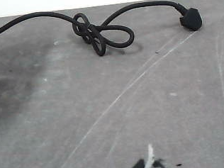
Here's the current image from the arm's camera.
(1) I want to know how far pixel x=111, y=52 is from the camera. [millimeters] Roughly is fine.
Solution: 507 mm
(2) What's the distance to pixel x=58, y=146 from the camera position? [millimeters] Roughly is fine.
Solution: 327 mm
(3) farther from camera: pixel x=159, y=67 or pixel x=187, y=107?
Solution: Pixel x=159, y=67
(4) please estimate depth for pixel x=13, y=120
[millimeters] Roughly is fine.
Solution: 380 mm
(5) Range to pixel x=41, y=130? [millimeters] Roughly is fine.
Solution: 356 mm
(6) the camera and pixel x=219, y=28 more than 210 mm apart?
Solution: Yes
(7) What's the as-the-crow-flies distance from pixel x=58, y=146 to pixel x=187, y=107? [millimeters] Roughly is fine.
Solution: 144 mm
